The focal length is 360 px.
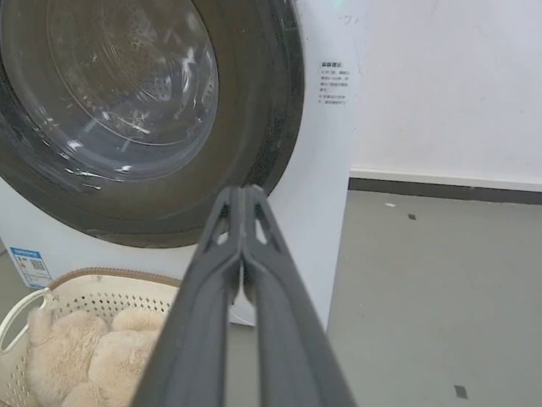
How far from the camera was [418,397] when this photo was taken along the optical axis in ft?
1.936

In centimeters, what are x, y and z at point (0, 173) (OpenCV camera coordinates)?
(-39.9, -4.2, 48.8)

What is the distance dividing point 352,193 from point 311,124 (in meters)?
0.652

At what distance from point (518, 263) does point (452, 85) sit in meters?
0.412

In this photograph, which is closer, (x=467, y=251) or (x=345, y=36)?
(x=345, y=36)

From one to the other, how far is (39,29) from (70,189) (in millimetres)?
218

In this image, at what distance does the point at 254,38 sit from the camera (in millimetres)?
339

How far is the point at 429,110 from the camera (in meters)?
0.869

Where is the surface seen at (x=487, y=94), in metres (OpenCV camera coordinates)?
(0.484, -0.244, 0.830)

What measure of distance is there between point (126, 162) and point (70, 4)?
219 millimetres

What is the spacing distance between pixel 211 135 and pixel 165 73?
0.371 feet

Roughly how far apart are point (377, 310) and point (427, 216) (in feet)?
1.154

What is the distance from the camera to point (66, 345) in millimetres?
498

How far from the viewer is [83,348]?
50.2cm

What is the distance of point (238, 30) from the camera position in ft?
1.116

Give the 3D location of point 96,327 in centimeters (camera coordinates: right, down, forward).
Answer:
(-26.7, 19.0, 53.7)

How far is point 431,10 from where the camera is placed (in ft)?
2.433

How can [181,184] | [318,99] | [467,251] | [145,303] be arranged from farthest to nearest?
[467,251] > [145,303] > [181,184] > [318,99]

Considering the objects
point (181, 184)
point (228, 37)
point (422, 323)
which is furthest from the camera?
point (422, 323)

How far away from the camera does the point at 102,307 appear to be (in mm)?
623

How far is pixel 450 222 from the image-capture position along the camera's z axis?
37.02 inches

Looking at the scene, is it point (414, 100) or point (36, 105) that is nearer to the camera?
point (36, 105)
